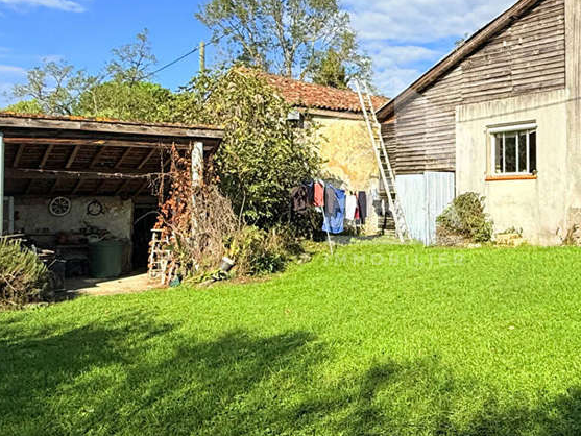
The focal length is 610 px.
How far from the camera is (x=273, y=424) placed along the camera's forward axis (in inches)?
164

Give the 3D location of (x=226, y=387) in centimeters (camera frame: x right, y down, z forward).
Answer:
(-46, 129, 499)

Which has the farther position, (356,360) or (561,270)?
(561,270)

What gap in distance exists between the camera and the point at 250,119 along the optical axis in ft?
42.4

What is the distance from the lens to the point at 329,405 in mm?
4392

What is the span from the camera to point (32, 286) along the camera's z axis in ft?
31.5

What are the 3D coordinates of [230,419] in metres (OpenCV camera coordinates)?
(-0.37, 1.32, 4.30)

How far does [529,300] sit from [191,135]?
6642 millimetres

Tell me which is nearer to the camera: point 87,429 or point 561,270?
point 87,429

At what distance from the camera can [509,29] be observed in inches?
542

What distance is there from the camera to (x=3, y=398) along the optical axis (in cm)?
513

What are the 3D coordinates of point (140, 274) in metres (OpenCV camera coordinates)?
(-3.02, 1.14, 13.58)

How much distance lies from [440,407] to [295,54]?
28718 mm

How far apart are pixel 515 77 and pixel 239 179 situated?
681 centimetres

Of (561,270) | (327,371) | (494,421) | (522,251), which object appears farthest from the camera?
(522,251)

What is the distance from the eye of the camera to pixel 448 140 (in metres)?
15.6

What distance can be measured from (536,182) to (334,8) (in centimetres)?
2093

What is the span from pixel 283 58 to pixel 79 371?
89.3 feet

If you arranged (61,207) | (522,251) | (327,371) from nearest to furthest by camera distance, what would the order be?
(327,371) < (522,251) < (61,207)

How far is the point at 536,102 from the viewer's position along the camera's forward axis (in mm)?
13013

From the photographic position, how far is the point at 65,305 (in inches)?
372

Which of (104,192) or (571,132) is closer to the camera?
(571,132)

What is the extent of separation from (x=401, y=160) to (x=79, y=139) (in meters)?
9.42
